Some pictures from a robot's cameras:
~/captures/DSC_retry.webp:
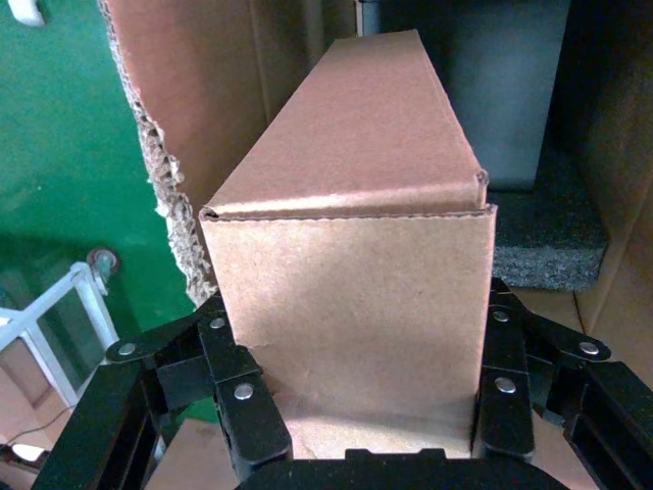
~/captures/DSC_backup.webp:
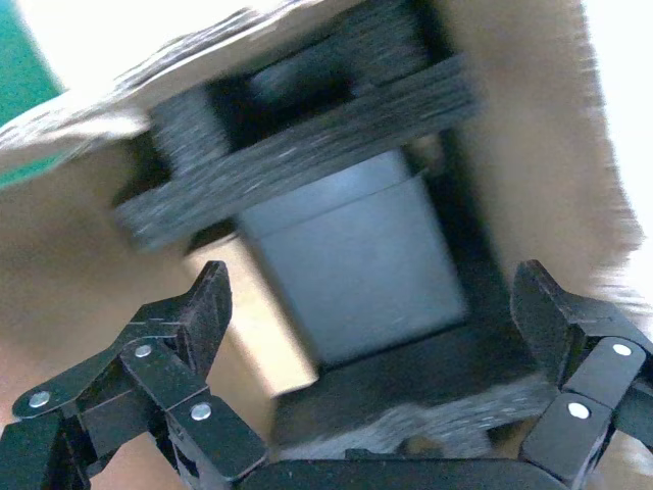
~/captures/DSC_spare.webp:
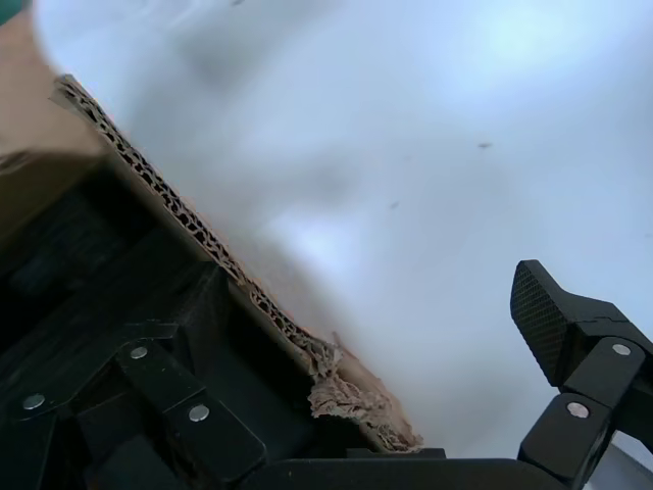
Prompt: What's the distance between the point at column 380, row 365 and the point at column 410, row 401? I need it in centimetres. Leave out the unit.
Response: 5.3

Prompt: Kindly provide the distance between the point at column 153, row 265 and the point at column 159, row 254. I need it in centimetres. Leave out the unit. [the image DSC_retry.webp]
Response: 5.7

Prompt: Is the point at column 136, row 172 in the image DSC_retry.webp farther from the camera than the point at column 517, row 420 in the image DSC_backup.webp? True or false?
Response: true

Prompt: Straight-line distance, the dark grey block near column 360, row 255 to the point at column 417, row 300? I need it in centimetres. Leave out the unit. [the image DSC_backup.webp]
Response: 7.2

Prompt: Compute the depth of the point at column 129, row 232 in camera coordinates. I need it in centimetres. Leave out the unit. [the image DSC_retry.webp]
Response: 119.7

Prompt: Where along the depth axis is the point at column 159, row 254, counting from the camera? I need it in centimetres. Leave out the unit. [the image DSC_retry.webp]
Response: 122.1

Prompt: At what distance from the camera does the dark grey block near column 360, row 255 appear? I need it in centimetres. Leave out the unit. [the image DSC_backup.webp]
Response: 40.5

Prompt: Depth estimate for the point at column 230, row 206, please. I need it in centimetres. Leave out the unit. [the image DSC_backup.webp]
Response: 26.8

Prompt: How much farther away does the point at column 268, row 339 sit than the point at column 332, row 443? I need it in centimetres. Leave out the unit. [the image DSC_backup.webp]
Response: 5.6

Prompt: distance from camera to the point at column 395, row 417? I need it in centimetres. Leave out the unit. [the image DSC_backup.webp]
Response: 36.2

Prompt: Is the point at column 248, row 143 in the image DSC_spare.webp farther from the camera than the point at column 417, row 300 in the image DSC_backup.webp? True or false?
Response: false

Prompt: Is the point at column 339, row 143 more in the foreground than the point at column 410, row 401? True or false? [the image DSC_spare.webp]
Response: true

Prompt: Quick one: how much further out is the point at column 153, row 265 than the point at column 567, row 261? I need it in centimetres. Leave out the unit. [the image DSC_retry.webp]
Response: 91.8

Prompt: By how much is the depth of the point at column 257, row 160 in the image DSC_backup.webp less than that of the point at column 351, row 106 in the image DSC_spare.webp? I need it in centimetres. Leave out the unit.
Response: 4.9

